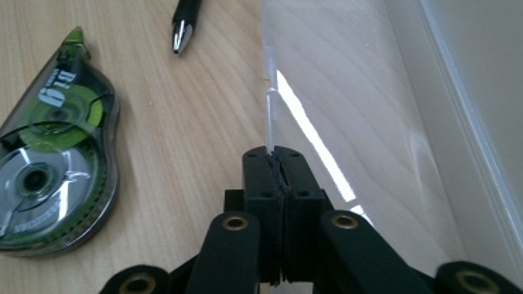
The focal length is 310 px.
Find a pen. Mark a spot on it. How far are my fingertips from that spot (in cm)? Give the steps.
Where the fingertips would meet: at (268, 167), depth ~ 11.2 cm
Pen: at (188, 13), depth ~ 14.8 cm
Ahead = object depth - fingertip depth = 14.8 - 11.2 = 3.6 cm
Right of the fingertips ~ -3.5 cm
Down from the fingertips ~ -7.2 cm
Distance = sqrt(ahead**2 + right**2 + down**2) = sqrt(3.6**2 + (-3.5)**2 + (-7.2)**2) = 8.8 cm
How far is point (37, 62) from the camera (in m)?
0.147
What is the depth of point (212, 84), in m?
0.141
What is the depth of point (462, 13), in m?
0.166
